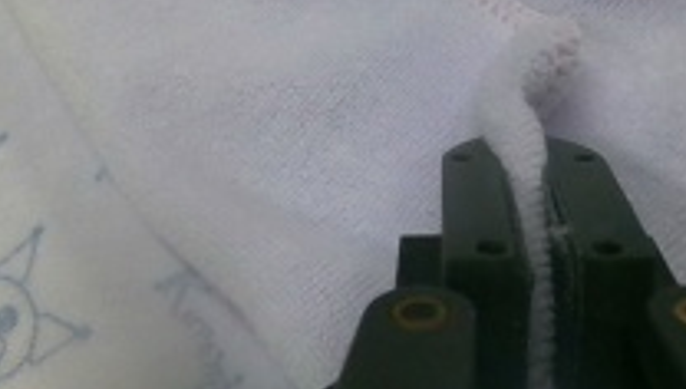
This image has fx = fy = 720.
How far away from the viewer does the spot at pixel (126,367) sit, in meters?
0.141
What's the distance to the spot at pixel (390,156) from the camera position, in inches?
5.0
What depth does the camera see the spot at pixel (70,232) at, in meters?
0.163
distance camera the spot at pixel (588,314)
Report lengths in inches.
2.9
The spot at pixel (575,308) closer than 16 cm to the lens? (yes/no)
yes
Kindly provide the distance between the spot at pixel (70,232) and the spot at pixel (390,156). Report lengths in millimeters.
77
